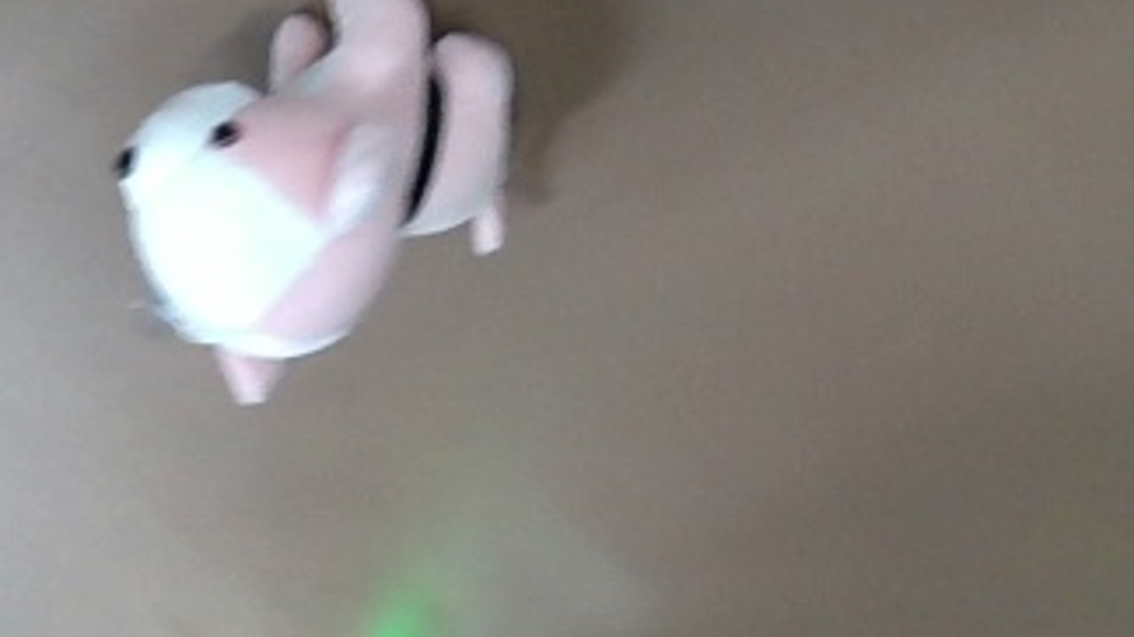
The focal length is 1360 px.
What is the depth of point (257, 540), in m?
1.015
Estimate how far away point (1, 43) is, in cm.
70.3
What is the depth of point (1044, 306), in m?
0.600
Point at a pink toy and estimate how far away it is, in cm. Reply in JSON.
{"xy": [271, 201], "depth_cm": 51.0}
